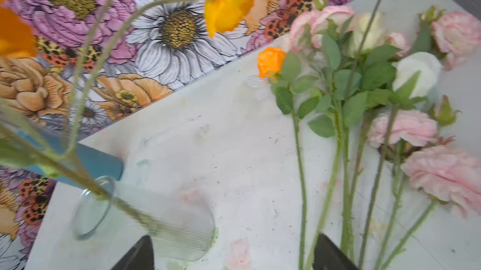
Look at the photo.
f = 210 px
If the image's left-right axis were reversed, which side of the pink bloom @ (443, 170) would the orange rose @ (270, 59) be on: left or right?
right
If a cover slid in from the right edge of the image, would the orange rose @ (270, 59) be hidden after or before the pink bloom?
after
